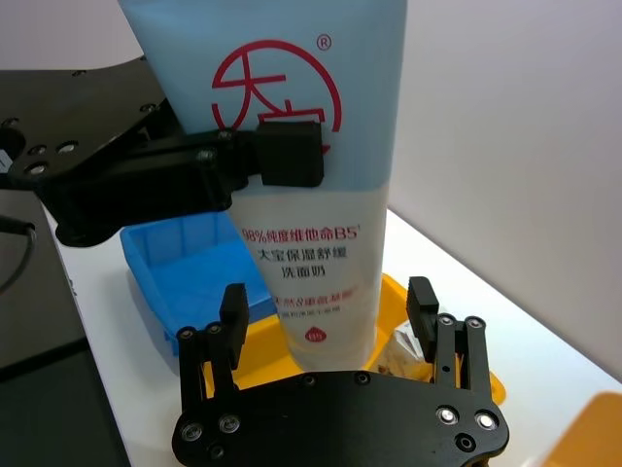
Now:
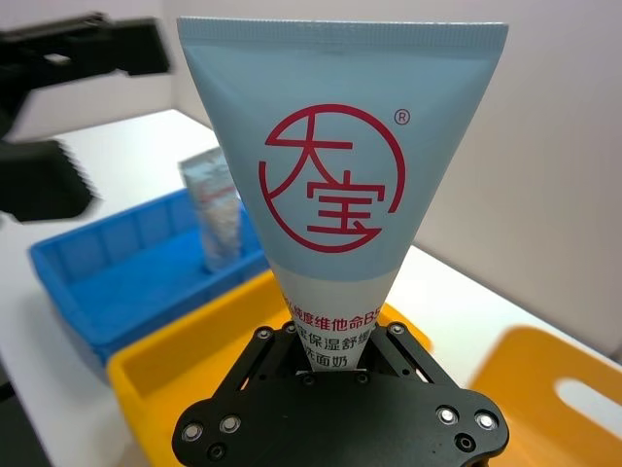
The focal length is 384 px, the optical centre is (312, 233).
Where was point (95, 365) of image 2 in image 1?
[166, 351]
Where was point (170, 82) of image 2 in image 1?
hidden
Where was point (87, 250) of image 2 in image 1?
[169, 239]
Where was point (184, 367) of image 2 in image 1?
[249, 368]
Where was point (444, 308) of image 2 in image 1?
[514, 351]
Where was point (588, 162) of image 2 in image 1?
out of view
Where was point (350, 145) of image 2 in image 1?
moved
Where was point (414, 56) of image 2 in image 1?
out of view
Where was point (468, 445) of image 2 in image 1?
on the gripper
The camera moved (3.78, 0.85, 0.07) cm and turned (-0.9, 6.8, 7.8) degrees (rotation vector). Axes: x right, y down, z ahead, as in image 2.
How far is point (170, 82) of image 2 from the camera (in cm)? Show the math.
Same point in image 1: hidden, so can't triangulate
Depth ≈ 88.1 cm
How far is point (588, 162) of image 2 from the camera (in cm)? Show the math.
Same point in image 1: out of view, so can't triangulate
Depth ≈ 39.5 cm
